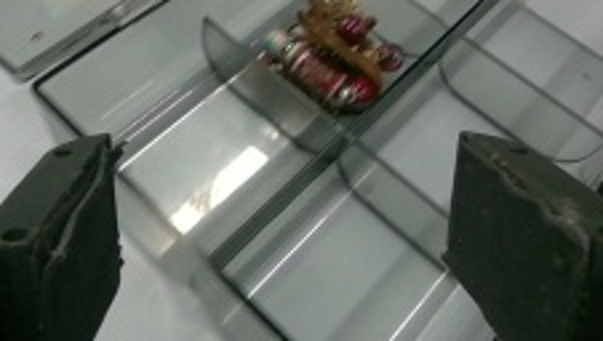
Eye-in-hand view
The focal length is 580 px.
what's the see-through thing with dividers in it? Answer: it looks like a clear plastic organizer split into compartments.
How far is the trinkets at (326, 51) located from the spot at pixel (441, 14)? In mm, please. Spell it out. Answer: Seventy-nine millimetres
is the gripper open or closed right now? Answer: it's open
Is distance camera to the trinkets at (326, 51) smaller than 80 millimetres? Answer: No
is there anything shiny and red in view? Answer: yes, there are some shiny red pieces among the small decorations.
